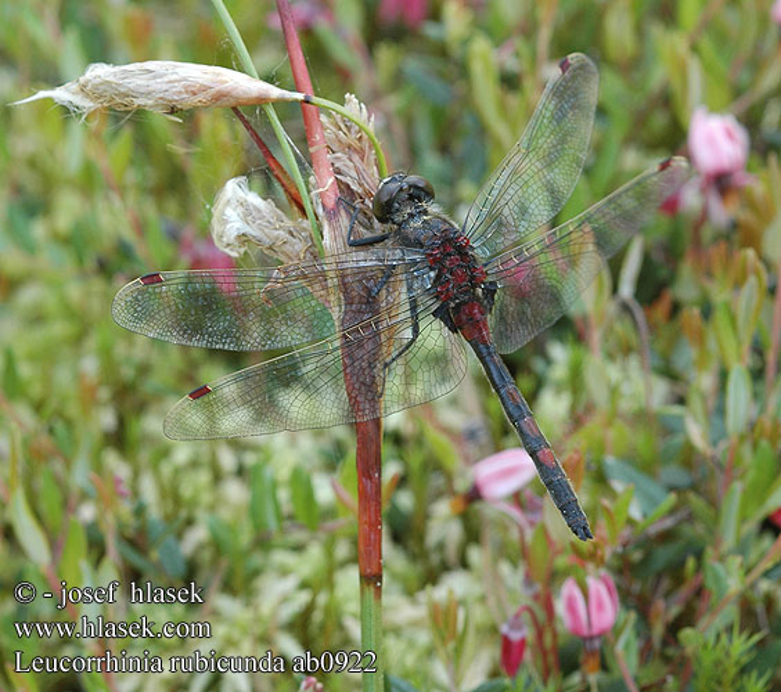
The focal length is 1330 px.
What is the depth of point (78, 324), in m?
0.182
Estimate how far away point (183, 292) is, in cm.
11.9
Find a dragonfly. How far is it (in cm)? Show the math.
Pixel: (411, 295)
Edge pixels: (166, 420), (686, 175)
Size in pixels = √((686 − 166)² + (420 − 175)²) = 575 px
Physical size ≈ 5.3 cm
Depth = focal length × physical size ÷ size in pixels = 1330 × 5.3 ÷ 575 = 12.3 cm
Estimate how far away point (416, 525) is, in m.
0.152
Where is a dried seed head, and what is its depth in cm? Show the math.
Pixel: (162, 89)
Edge pixels: (15, 103), (301, 94)
Size in pixels = √((301 − 15)² + (103 − 94)²) = 286 px
Physical size ≈ 2.2 cm
Depth = focal length × physical size ÷ size in pixels = 1330 × 2.2 ÷ 286 = 10.2 cm
